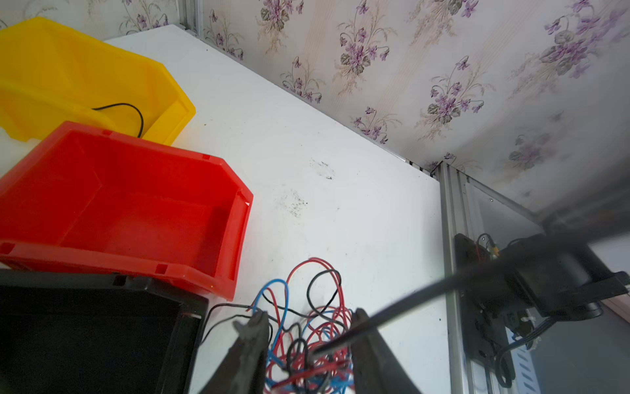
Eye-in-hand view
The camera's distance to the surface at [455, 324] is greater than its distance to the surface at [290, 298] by 6 cm.
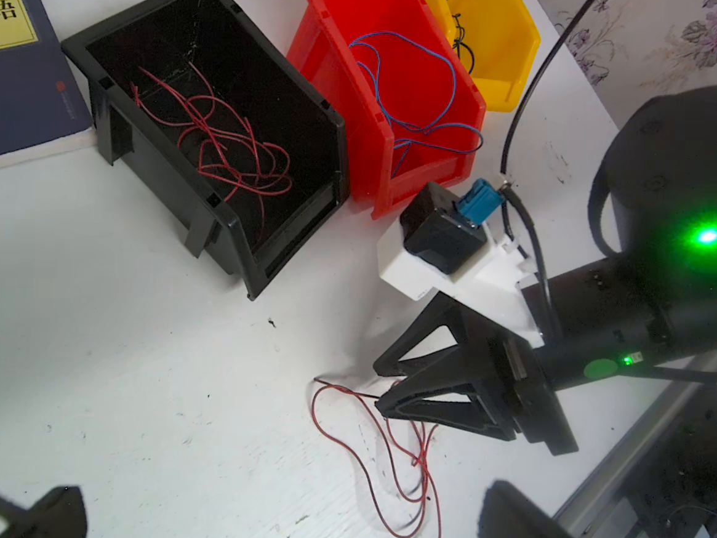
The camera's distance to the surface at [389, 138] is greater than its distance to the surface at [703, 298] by 10 cm.
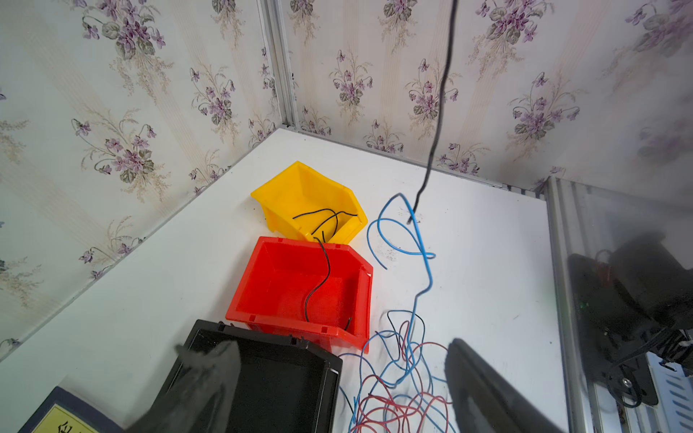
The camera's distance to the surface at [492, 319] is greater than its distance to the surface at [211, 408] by 29 cm.
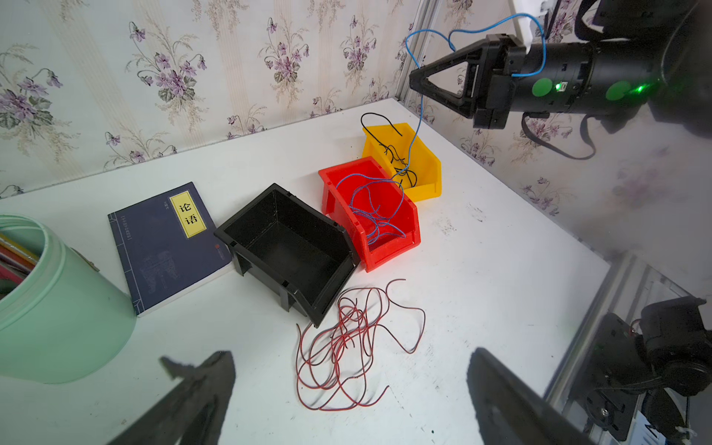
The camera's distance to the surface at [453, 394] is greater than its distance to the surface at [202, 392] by 27 cm.
